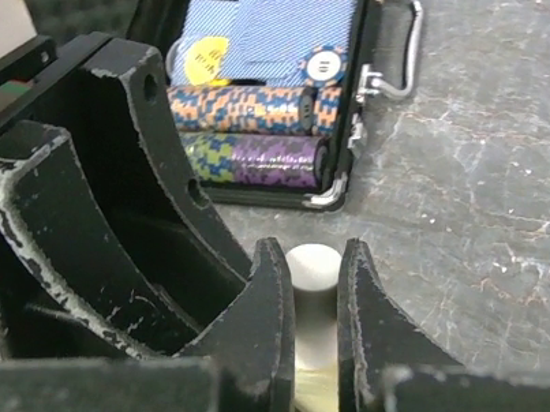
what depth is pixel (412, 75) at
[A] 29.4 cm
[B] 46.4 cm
B
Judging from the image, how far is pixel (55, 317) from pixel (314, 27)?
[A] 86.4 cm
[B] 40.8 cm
B
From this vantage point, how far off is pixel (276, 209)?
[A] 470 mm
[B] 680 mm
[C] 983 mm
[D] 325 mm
A
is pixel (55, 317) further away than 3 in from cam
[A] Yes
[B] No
A
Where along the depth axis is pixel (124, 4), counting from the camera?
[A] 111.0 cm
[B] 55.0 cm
B
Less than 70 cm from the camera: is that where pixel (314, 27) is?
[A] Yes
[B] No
A
